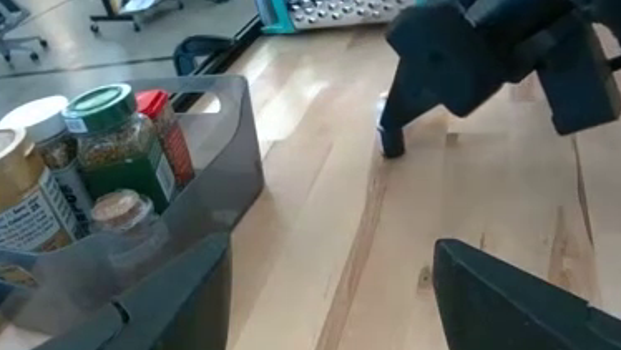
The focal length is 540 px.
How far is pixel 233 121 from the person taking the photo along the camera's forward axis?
379mm

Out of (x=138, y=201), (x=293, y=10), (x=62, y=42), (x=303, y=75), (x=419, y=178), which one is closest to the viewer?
(x=138, y=201)

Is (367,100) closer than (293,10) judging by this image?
Yes

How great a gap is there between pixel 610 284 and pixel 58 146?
316mm

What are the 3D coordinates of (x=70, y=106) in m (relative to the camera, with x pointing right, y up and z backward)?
(-0.148, 0.042, -0.324)

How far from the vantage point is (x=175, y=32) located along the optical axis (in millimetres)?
3872

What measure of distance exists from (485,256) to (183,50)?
0.614 metres

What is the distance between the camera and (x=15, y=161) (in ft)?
0.917

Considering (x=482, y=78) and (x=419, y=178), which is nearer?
(x=482, y=78)

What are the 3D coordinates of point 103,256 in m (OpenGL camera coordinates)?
(-0.105, -0.041, -0.270)

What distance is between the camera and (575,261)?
0.943ft

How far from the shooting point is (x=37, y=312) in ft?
1.010

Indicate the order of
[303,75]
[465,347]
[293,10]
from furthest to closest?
[293,10], [303,75], [465,347]

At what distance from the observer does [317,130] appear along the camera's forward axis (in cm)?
46.7

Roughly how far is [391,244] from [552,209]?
9.7 centimetres

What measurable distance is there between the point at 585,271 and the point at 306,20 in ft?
1.544

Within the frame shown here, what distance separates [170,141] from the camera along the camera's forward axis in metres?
0.383

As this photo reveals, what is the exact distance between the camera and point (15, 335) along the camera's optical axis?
32.7cm

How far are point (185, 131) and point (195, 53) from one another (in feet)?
0.835

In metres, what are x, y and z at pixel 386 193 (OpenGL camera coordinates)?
(0.051, -0.012, -0.373)

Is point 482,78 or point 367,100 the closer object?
point 482,78

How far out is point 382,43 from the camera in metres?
0.597
